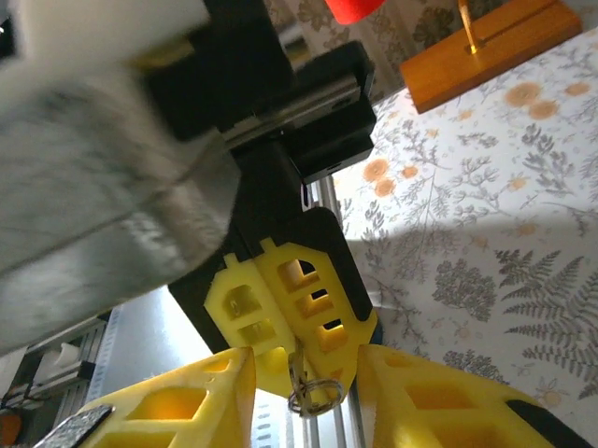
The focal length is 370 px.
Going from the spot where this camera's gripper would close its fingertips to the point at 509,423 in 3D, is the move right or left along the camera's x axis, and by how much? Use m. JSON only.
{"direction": "right", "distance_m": 0.031}

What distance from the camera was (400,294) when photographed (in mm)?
402

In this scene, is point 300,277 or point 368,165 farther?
point 368,165

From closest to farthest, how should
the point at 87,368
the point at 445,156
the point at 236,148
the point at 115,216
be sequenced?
the point at 115,216, the point at 236,148, the point at 445,156, the point at 87,368

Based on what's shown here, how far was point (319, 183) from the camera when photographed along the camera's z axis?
0.588m

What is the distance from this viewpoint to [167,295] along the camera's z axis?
672 mm

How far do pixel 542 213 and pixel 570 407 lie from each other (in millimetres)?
177

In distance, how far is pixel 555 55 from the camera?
0.452 metres

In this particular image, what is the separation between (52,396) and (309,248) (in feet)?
2.786

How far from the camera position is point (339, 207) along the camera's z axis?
531 millimetres

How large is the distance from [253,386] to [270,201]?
4.7 centimetres

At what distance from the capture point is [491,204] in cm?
39.6

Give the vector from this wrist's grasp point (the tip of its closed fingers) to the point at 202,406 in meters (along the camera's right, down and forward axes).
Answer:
(-0.019, -0.003, -0.029)

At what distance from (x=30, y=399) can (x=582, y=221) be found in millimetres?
949

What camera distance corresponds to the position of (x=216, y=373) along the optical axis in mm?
75

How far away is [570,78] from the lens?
1.384ft

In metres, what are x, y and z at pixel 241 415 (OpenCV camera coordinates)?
(-0.012, 0.040, 0.075)

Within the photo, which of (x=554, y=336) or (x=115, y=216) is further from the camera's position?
(x=554, y=336)

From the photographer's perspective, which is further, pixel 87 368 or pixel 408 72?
pixel 87 368

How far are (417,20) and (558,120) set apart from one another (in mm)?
305

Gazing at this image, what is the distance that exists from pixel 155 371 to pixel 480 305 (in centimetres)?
49.0

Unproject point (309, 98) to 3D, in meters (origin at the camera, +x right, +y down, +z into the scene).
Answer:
(0.002, -0.034, 0.100)

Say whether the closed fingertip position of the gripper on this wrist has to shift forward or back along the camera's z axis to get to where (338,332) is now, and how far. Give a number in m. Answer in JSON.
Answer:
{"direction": "forward", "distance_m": 0.024}

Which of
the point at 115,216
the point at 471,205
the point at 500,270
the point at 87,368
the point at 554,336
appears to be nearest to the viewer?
the point at 115,216

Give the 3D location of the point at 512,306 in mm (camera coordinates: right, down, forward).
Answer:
(193, 76, 331)

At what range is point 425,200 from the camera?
0.450m

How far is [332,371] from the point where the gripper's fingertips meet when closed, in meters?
0.026
